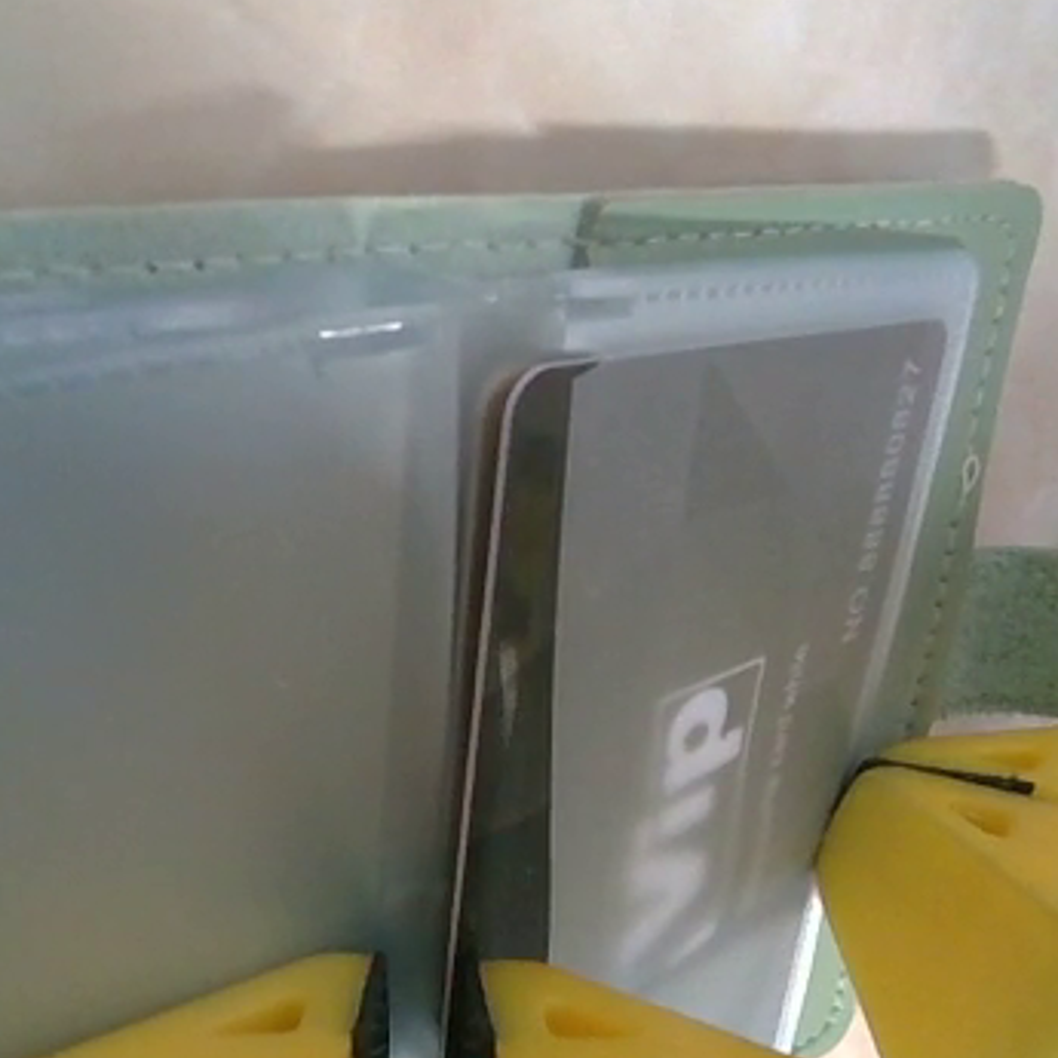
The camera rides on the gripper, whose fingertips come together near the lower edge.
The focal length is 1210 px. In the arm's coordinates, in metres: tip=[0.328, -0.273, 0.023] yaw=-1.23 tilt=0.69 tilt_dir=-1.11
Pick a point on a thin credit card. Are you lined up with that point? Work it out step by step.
Thin credit card: pixel (700, 504)
Where the gripper would land if lowered vertically: (417, 1005)
Error right in the picture ≈ 0.026 m
Error up in the picture ≈ 0.037 m
Picture right, in the arm's axes = (cos(yaw), sin(yaw)) = (cos(-1.23), sin(-1.23)) = (0.334, -0.942)
Picture up, in the arm's axes = (-sin(yaw), cos(yaw)) = (0.942, 0.334)
Move = error right × picture right + error up × picture up = 0.026 × (0.334, -0.942) + 0.037 × (0.942, 0.334) = (0.044, -0.012) m
Goal = tip + move = (0.328, -0.273) + (0.044, -0.012) = (0.372, -0.285) m
Length of the move = √(0.044² + (-0.012)²) = 0.046 m
Lined up (within 0.02 m)? 0.046 ≥ 0.02, so no
